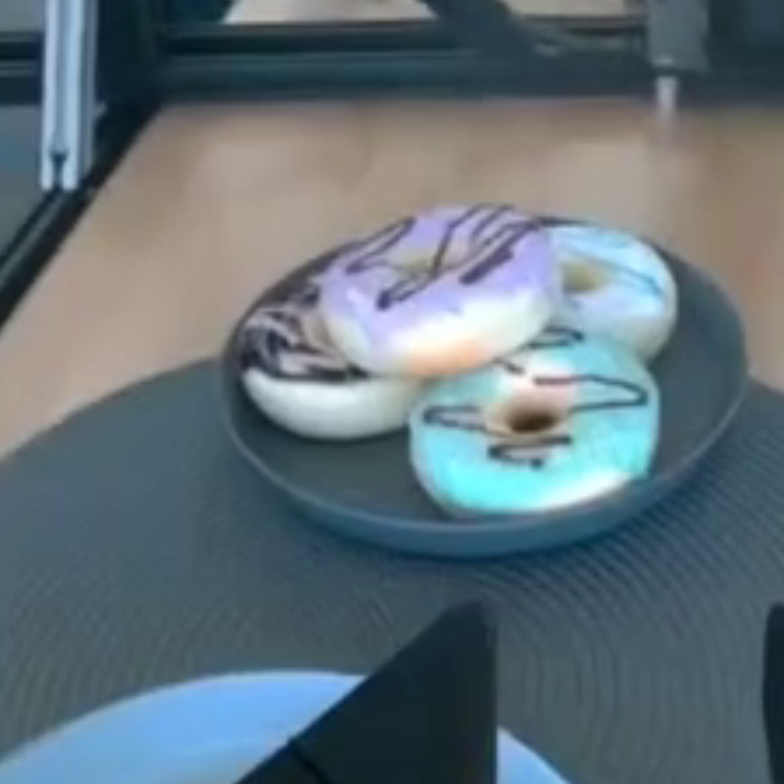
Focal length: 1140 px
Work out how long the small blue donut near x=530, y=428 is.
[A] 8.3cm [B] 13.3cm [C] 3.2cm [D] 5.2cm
[A]
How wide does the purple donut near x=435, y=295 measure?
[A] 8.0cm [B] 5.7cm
[A]
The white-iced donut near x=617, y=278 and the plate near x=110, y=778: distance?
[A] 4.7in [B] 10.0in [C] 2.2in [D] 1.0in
[B]
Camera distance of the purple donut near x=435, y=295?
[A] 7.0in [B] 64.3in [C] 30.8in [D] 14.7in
[D]
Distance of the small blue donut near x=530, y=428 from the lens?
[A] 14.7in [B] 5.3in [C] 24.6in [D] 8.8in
[A]
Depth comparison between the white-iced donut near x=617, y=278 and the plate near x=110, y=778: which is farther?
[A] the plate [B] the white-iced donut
[B]
